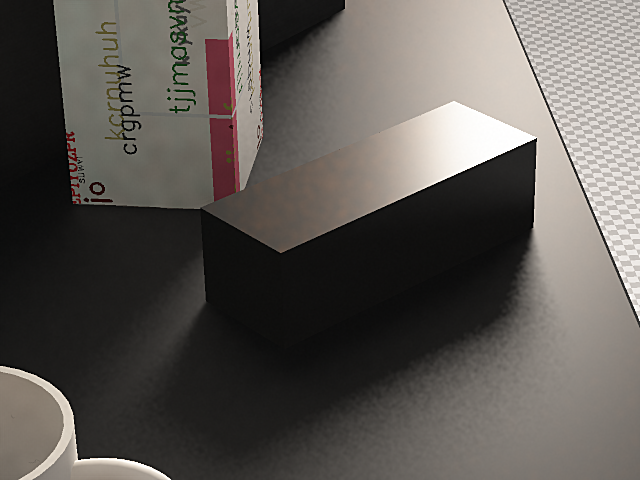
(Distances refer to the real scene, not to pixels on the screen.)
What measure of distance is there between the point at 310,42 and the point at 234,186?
18.5 centimetres

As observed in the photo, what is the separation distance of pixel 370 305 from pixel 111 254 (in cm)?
11.8

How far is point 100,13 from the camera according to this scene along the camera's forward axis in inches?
31.87

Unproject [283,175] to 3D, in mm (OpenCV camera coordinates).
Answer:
(-15, -26, 785)

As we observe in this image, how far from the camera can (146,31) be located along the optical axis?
31.93 inches

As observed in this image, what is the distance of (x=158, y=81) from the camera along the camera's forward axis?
0.82 meters

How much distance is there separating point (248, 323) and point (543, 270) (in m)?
0.13

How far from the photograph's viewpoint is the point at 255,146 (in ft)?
2.92

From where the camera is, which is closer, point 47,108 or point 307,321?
point 307,321

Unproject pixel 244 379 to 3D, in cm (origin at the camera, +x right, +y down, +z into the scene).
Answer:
(-2.9, 5.3, 73.4)

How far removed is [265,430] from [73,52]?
0.21 m

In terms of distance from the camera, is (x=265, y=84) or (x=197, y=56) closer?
(x=197, y=56)

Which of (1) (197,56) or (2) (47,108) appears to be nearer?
(1) (197,56)

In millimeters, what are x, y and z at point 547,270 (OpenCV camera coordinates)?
(94, 13, 799)

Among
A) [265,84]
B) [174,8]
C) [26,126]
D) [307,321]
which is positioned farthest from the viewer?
[265,84]

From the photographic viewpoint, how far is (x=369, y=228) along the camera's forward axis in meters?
0.76

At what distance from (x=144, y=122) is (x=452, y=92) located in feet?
0.60

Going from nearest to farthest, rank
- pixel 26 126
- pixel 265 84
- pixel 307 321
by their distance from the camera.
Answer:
1. pixel 307 321
2. pixel 26 126
3. pixel 265 84

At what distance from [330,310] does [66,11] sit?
0.17 m

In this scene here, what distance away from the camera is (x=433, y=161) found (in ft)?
2.60

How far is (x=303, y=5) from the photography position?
1.01m

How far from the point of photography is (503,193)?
2.650ft

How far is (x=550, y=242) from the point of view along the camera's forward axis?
81.9 cm
